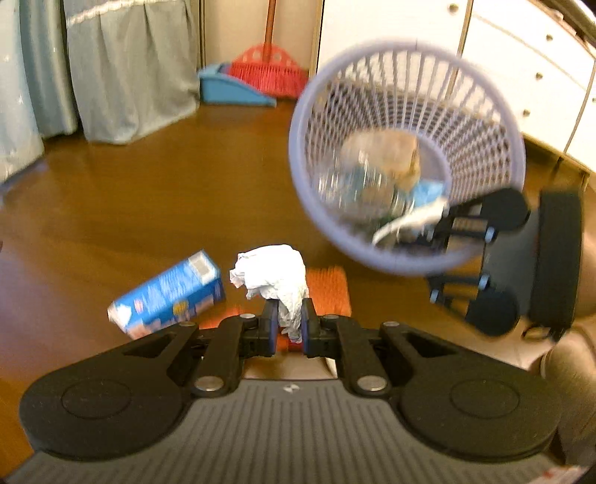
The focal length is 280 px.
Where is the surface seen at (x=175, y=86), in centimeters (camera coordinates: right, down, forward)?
(-32.2, -42.8, 63.1)

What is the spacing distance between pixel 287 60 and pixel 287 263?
0.859m

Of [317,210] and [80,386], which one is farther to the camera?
[317,210]

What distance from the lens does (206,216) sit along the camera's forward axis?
0.423m

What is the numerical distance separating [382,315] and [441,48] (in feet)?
1.029

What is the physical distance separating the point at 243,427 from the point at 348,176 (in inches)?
9.32

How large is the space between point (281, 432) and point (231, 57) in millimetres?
1053

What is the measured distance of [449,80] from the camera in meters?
0.246

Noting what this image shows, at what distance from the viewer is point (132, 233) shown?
38.6 centimetres

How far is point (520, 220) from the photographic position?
0.556 feet

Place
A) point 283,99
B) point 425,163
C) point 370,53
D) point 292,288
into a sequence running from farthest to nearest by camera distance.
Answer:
point 283,99, point 425,163, point 370,53, point 292,288

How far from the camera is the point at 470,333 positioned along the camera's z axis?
0.311m

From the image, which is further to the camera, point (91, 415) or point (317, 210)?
point (317, 210)

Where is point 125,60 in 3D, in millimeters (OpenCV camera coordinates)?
(-406, -442, 477)

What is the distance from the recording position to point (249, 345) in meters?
0.097

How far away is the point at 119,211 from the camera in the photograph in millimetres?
417

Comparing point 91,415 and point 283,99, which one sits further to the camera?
point 283,99

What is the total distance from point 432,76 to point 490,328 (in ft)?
0.875

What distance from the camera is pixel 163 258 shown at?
0.359 metres

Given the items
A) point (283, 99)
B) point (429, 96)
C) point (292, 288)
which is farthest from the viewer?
point (283, 99)

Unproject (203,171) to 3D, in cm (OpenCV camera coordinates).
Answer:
(-17.2, -13.7, 50.5)

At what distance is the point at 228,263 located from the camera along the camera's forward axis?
1.193 feet

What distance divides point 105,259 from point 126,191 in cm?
16.5
